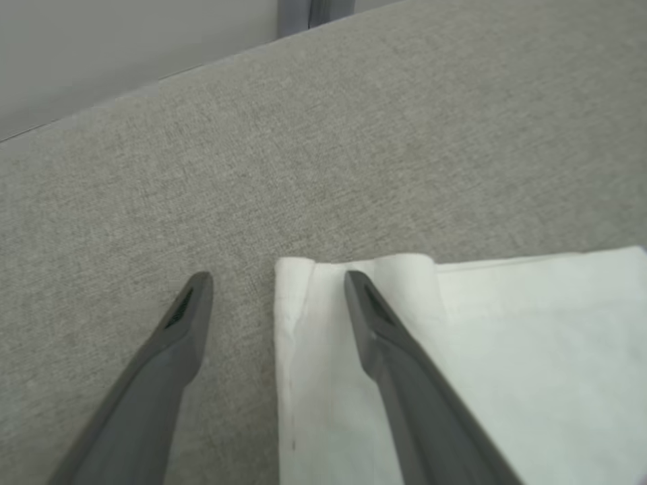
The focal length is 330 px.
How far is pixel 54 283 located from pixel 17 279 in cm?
1.4

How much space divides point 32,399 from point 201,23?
0.460m

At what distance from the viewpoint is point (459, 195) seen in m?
0.137

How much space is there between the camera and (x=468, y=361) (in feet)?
0.376

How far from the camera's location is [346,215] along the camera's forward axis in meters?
0.128

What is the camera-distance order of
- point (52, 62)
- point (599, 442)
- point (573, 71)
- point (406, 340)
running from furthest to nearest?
point (52, 62)
point (573, 71)
point (599, 442)
point (406, 340)

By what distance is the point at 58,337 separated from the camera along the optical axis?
3.94 inches

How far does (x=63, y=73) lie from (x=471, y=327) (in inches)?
19.80

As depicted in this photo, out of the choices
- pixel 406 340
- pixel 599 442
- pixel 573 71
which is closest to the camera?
pixel 406 340

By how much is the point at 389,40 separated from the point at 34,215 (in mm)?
177

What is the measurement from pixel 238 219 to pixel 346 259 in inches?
1.69

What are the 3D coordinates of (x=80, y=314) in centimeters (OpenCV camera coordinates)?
(-8.4, 2.5, 10.4)

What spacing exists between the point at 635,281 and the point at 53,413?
20.9 cm

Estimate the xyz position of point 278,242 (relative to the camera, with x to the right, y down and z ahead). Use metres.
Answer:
(-0.017, 0.000, 0.121)

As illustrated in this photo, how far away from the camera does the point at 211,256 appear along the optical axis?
0.116 metres

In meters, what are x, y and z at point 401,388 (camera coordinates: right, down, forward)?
(0.016, 0.031, 0.069)

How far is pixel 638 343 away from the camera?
0.121m

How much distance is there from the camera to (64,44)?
342mm

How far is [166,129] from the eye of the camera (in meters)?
0.134

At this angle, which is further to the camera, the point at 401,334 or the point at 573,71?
the point at 573,71

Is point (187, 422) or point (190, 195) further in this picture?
point (190, 195)

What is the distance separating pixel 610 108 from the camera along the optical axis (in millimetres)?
166

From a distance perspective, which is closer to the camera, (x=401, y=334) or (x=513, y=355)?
(x=401, y=334)
